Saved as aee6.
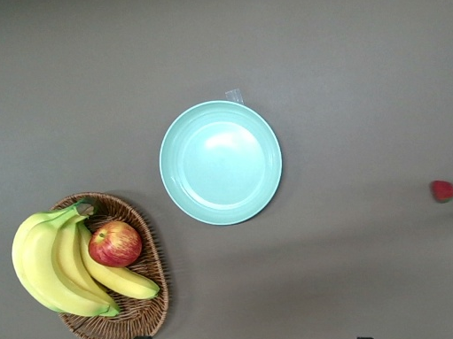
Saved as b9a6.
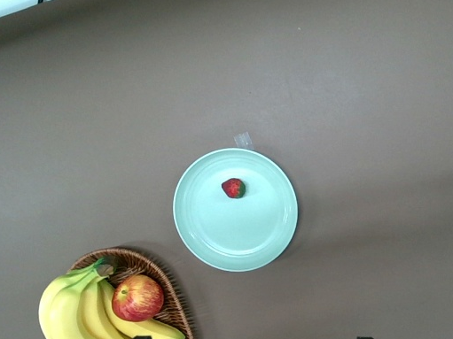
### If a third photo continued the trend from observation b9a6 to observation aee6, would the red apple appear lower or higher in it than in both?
higher

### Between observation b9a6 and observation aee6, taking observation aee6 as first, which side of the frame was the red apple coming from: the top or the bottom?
the top

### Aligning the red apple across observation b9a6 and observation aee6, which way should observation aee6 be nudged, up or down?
down

